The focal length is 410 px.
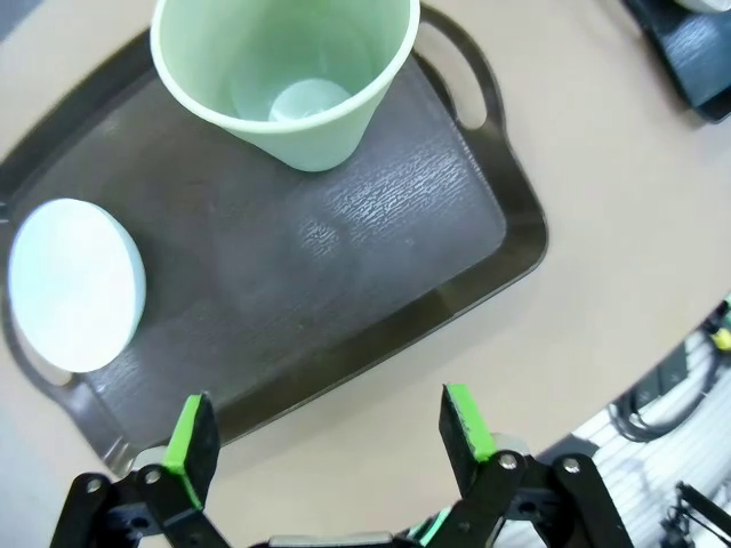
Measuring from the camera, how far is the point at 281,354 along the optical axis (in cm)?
29.2

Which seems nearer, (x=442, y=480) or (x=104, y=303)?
(x=104, y=303)

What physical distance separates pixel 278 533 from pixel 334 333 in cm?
18.6

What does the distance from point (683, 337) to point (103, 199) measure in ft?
1.691

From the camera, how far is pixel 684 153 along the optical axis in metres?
0.288

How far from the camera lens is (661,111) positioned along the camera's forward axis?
0.941 feet

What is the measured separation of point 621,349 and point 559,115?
19.8 centimetres

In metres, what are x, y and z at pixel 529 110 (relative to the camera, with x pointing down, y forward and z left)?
(-0.133, 0.288, -0.130)

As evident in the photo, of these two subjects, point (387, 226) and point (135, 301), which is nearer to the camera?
point (135, 301)

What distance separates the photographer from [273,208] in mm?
289

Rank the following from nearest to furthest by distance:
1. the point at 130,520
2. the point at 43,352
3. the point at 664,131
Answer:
the point at 130,520 → the point at 43,352 → the point at 664,131

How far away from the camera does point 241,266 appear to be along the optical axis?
11.43 inches

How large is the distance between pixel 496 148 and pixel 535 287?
0.107 meters

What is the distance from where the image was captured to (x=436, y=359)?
0.294 meters

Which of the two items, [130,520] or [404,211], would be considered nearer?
[130,520]

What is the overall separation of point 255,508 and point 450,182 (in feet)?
0.992

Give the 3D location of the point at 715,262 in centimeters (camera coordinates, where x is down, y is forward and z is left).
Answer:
(-1.7, 29.2, -33.4)

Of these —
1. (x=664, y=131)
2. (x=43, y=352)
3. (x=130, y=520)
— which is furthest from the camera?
(x=664, y=131)

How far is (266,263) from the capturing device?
29.0cm

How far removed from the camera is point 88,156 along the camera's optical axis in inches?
11.36

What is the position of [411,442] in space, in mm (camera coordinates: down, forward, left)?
(123, 299, -37)

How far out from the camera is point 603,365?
29.6cm

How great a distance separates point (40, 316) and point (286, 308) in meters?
0.193
